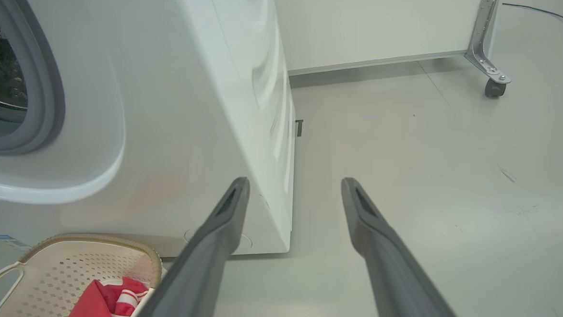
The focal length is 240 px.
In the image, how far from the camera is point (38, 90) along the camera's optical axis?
207 mm

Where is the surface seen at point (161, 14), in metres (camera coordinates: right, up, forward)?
(-0.074, 0.090, 0.147)

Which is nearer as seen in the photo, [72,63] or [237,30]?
[72,63]

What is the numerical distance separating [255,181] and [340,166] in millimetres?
351

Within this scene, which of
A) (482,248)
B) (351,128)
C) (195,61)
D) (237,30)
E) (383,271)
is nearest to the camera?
(383,271)

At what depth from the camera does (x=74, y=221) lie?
1.165 feet

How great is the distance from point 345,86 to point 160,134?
733 millimetres

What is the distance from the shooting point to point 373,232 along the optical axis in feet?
0.248

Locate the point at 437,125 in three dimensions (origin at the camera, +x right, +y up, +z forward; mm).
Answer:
(412, 87, 616)

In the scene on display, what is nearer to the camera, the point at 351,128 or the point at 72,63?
the point at 72,63

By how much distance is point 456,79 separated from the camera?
2.441 feet

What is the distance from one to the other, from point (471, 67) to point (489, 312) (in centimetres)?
79.0

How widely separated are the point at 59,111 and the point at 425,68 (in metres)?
0.983

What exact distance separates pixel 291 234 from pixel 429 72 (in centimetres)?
74.6

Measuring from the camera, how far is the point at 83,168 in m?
0.290

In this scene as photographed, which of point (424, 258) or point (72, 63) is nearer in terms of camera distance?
point (72, 63)

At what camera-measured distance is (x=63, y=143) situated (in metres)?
0.262

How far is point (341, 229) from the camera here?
45.6 centimetres

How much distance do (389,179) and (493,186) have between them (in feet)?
0.666

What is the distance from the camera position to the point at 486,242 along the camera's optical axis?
39.1 centimetres

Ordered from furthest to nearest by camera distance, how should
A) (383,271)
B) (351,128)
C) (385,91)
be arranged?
(385,91) → (351,128) → (383,271)

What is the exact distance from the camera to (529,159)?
49.1cm

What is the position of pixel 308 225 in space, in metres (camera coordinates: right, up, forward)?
(0.055, -0.135, 0.474)
